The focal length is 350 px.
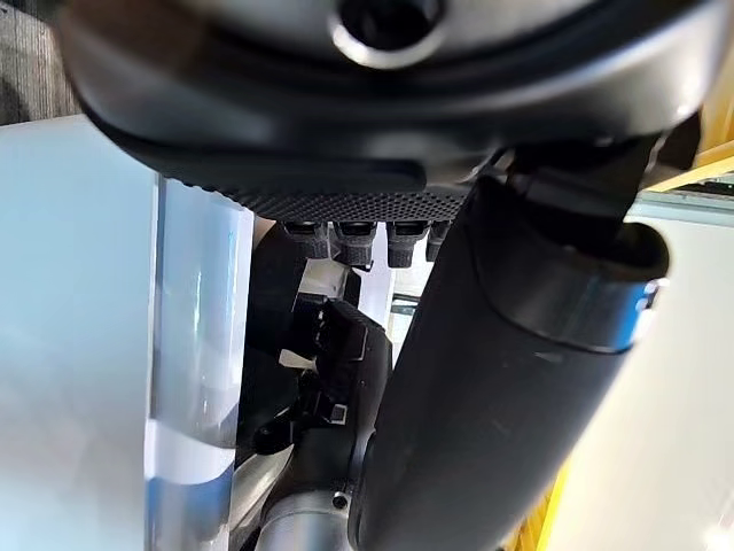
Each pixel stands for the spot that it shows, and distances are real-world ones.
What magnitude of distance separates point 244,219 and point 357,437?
0.126 meters

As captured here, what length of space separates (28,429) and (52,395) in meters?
0.022

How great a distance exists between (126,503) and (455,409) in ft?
0.431

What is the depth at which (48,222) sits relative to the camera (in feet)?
0.383

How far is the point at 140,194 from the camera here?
109 millimetres

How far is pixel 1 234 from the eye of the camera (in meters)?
0.121

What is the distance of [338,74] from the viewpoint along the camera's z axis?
0.042m

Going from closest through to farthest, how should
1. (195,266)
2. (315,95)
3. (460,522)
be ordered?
(315,95) → (460,522) → (195,266)

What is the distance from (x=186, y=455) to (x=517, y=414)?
0.112 meters

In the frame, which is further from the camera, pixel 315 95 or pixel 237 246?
pixel 237 246

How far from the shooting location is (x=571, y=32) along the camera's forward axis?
0.122 feet

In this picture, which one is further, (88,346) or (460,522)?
(88,346)

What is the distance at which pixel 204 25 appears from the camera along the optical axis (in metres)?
0.039

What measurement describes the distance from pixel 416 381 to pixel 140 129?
2.45 inches

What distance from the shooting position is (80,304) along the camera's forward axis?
0.383 ft

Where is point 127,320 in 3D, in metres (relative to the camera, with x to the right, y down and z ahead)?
(-0.083, 0.010, 0.113)

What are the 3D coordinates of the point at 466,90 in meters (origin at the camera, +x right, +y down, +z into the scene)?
(0.010, -0.024, 0.042)

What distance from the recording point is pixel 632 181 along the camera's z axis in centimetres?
4.8

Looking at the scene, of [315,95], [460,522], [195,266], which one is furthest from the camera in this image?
[195,266]

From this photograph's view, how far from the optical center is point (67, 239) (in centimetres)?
11.6

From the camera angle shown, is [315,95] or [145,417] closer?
[315,95]

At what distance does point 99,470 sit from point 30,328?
0.056 metres

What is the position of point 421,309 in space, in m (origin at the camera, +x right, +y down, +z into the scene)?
(0.007, 0.004, 0.066)
